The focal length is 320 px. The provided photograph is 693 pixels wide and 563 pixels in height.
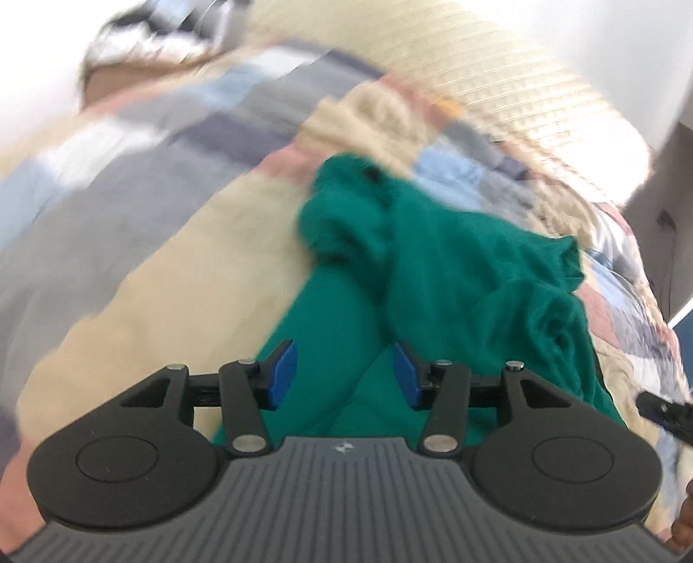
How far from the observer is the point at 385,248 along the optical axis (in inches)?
12.23

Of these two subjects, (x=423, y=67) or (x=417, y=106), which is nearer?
(x=417, y=106)

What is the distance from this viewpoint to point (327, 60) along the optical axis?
731 millimetres

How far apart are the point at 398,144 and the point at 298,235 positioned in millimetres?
402

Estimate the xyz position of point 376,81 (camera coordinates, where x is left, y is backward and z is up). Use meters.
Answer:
(-0.078, -0.730, 0.493)

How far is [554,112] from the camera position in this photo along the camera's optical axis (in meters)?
0.900

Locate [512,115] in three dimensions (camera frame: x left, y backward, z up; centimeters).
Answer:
(-58.9, -94.6, 55.7)

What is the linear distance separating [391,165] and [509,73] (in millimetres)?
726

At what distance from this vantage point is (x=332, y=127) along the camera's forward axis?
0.579m

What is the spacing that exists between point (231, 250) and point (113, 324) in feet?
0.479

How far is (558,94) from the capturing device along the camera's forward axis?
33.75 inches

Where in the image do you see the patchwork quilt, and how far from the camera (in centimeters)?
(163,242), 29.2 centimeters

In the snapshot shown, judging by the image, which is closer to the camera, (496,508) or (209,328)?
(496,508)

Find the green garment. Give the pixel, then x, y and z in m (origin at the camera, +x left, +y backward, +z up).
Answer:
(454,276), at (-0.103, -0.298, -0.004)

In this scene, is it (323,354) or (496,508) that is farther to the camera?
(323,354)

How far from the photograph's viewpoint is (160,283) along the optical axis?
0.257 meters

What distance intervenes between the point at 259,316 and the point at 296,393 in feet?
0.275

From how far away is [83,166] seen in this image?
12.15 inches

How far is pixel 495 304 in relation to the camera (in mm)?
262
